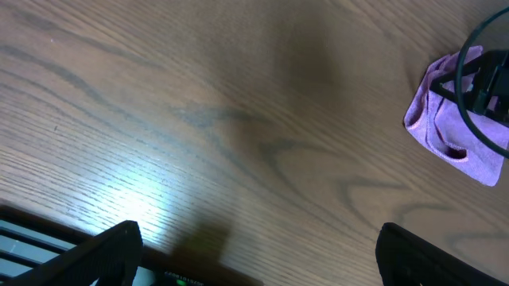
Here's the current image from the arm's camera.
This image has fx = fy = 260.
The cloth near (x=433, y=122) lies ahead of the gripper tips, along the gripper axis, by 26.9cm.
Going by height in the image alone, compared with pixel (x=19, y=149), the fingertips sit lower.
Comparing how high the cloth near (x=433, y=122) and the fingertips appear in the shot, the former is higher.
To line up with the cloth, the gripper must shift right.
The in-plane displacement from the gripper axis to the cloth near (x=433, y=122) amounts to 25.2cm right and 6.1cm down.
